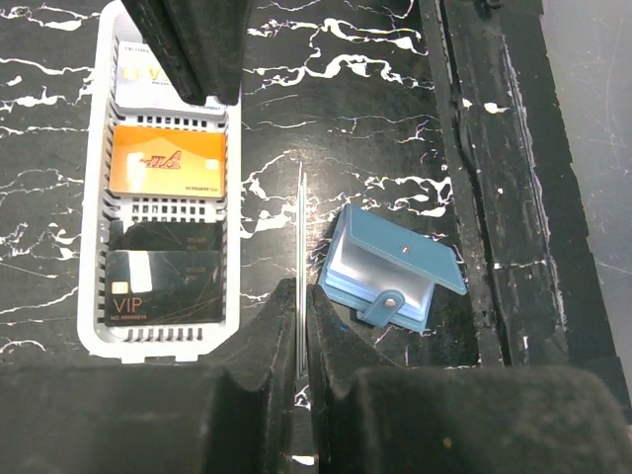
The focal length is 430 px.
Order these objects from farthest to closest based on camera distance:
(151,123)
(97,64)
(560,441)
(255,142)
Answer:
(255,142)
(151,123)
(97,64)
(560,441)

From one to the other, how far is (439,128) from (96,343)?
358mm

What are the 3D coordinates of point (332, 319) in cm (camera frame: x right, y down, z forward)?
(0.4, 2.1, 10.7)

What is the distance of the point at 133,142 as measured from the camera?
0.33m

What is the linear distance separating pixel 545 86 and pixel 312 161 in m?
0.29

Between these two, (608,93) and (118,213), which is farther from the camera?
(608,93)

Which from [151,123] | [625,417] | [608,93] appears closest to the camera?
[151,123]

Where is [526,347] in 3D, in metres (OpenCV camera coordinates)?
(0.202, 0.106, 0.410)

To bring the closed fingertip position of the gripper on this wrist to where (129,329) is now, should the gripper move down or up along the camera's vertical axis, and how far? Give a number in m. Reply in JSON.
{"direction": "down", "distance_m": 0.049}

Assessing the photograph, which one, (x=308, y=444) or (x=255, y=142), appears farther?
(x=255, y=142)

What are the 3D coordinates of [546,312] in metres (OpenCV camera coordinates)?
(0.227, 0.074, 0.422)

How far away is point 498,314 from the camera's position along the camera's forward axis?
41.3 cm

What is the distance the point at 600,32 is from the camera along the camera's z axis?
513mm

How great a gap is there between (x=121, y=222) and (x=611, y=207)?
1.611 ft

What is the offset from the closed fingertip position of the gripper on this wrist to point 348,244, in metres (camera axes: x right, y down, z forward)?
(0.032, -0.013, 0.214)

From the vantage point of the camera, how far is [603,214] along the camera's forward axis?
460mm

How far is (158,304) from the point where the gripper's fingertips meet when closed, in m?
0.21

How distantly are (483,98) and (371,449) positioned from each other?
0.48 meters

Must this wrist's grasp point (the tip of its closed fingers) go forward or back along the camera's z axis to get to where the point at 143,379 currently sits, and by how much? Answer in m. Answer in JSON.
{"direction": "back", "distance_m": 0.117}

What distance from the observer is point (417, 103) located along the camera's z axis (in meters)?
0.43

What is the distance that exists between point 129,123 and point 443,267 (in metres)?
0.29

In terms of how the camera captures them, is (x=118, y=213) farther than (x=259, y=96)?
No

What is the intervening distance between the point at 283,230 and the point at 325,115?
118 millimetres

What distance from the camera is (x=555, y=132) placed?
1.522 feet

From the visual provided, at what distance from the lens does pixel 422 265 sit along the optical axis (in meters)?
0.35

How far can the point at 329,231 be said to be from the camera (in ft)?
1.24

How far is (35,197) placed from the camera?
1.059 ft
